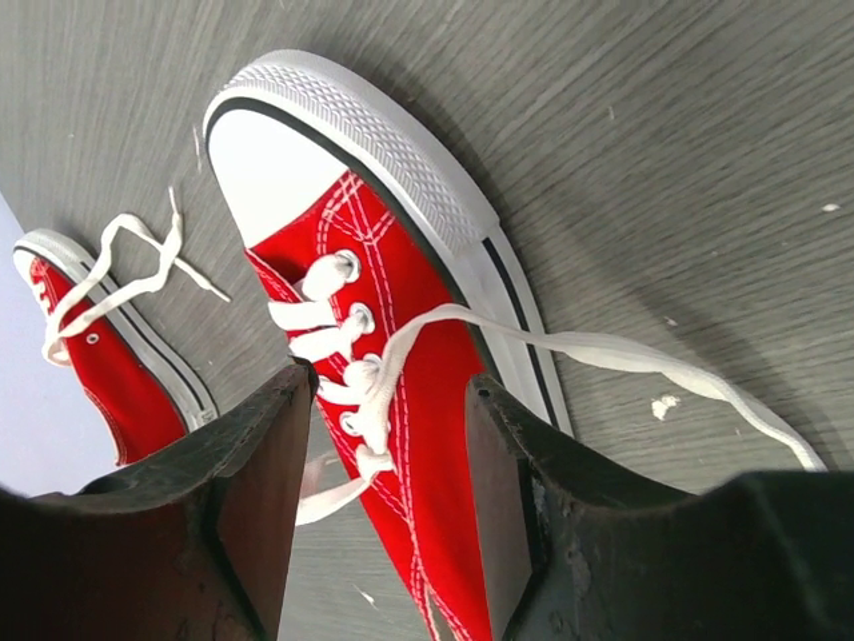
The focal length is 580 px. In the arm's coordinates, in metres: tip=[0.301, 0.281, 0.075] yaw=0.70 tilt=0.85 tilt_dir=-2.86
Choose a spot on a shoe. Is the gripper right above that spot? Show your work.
Shoe: pixel (379, 253)
Where the gripper would land: (443, 352)
Error right in the image ≈ -0.025 m
Error up in the image ≈ 0.023 m
Image right, in the arm's axes = (cos(yaw), sin(yaw)) = (cos(0.70), sin(0.70)) = (0.765, 0.644)
Image up, in the arm's axes = (-sin(yaw), cos(yaw)) = (-0.644, 0.765)
Move = error right × image right + error up × image up = -0.025 × (0.765, 0.644) + 0.023 × (-0.644, 0.765) = (-0.034, 0.001) m
New position = tip + move = (0.301, 0.281) + (-0.034, 0.001) = (0.267, 0.282) m
Length of the move = √((-0.034)² + 0.001²) = 0.034 m
Lined up (within 0.02 m)? 0.034 ≥ 0.02, so no
